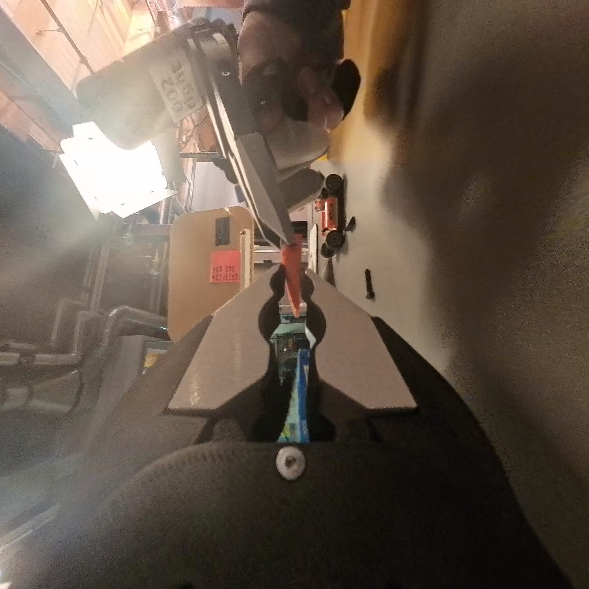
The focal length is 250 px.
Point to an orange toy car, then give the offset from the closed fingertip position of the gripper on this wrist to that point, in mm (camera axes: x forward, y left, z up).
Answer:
(329, 213), offset (123, -39, 75)

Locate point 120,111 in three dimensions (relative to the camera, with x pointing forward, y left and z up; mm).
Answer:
(173, 122, 128)

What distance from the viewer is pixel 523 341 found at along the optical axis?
0.213 feet

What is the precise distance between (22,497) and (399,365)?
10.389 feet

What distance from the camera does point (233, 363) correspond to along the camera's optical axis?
76mm

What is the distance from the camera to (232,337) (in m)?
0.086

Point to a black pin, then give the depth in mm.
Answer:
[369, 283], 183 mm

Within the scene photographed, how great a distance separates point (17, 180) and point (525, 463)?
3.320m

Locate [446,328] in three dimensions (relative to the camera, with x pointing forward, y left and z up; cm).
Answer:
(9.7, -5.9, -1.3)

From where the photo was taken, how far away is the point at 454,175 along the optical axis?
92 millimetres

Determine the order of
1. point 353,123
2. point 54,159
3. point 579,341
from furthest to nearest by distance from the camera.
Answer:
1. point 54,159
2. point 353,123
3. point 579,341

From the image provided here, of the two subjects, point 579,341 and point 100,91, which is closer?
point 579,341

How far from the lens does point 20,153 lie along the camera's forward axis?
2079 mm

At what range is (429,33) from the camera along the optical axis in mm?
108

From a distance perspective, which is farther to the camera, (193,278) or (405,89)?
(193,278)

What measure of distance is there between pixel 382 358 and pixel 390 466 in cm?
3.3

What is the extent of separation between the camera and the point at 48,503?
2193 mm

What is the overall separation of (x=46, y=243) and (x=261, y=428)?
3.345 m

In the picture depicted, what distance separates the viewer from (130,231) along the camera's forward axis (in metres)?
2.940
